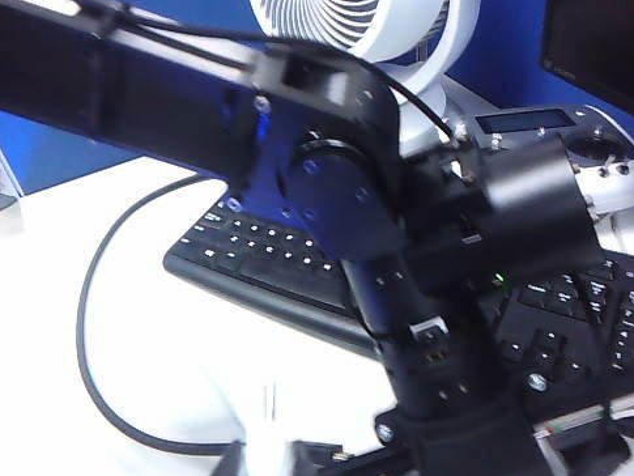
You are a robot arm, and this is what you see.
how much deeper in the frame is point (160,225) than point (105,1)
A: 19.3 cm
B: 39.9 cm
B
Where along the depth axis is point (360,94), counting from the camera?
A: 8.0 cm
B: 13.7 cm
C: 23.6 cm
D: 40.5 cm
C
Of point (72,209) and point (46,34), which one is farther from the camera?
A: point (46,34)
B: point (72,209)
B
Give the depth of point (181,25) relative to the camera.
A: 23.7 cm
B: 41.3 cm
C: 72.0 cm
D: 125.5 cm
A
